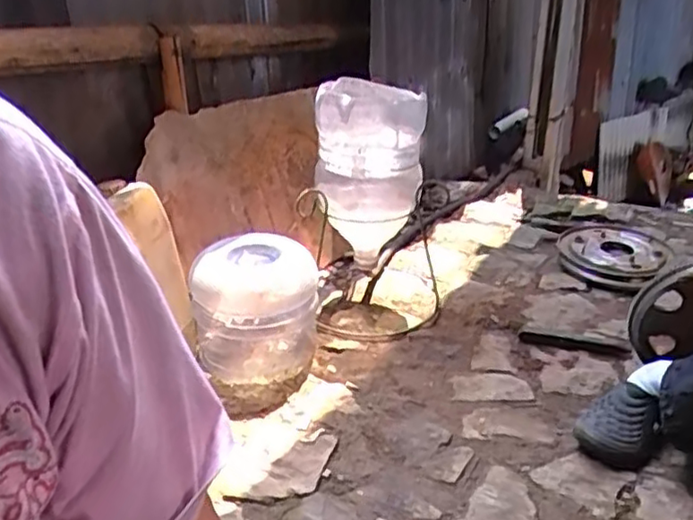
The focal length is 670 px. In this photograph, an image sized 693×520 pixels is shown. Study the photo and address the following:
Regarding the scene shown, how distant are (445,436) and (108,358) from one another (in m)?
1.049

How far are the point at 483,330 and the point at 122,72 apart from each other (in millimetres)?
975

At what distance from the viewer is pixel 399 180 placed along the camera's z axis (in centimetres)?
146.3

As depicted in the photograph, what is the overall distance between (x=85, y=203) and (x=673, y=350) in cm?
132.7

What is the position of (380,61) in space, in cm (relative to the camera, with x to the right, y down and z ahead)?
(8.9, -52.6, 177.0)

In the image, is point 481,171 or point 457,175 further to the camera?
point 481,171

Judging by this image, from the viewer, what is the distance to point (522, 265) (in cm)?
179.1

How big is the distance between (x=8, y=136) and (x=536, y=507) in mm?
1059

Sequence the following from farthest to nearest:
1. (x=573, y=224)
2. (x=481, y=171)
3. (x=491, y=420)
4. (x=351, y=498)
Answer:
(x=481, y=171) > (x=573, y=224) > (x=491, y=420) > (x=351, y=498)

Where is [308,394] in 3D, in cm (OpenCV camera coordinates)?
(-7.5, 26.4, 130.7)

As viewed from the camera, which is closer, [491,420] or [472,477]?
[472,477]

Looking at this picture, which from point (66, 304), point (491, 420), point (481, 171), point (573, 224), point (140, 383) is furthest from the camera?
point (481, 171)

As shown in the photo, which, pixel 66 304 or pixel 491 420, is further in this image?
pixel 491 420

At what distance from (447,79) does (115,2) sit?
0.954m

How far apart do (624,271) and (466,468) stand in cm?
81.6

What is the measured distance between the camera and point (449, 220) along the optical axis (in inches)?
83.97

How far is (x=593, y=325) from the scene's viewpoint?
1.568 meters

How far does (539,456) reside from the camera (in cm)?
119.6

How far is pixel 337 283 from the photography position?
1779 mm

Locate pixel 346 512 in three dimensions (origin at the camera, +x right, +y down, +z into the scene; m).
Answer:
(-0.001, 0.407, 1.076)

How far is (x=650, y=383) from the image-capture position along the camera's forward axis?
1200mm

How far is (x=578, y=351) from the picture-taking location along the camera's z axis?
1489 millimetres

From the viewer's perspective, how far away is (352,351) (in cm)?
146.0
